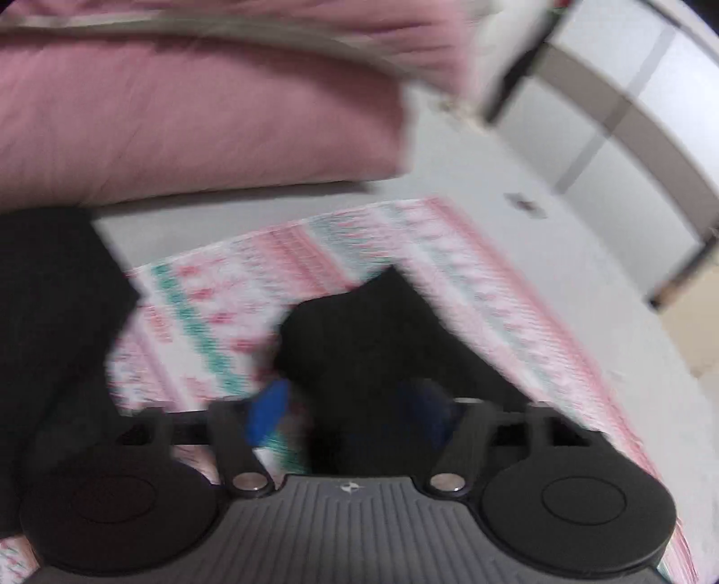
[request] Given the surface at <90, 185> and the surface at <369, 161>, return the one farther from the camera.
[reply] surface at <369, 161>
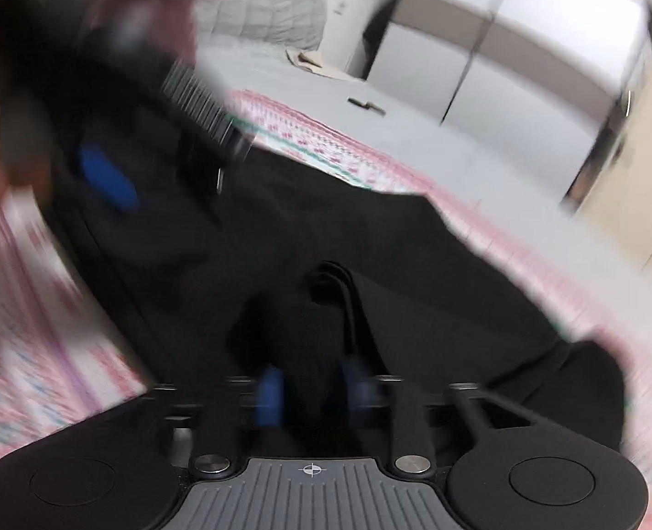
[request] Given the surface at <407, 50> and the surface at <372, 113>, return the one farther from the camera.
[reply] surface at <407, 50>
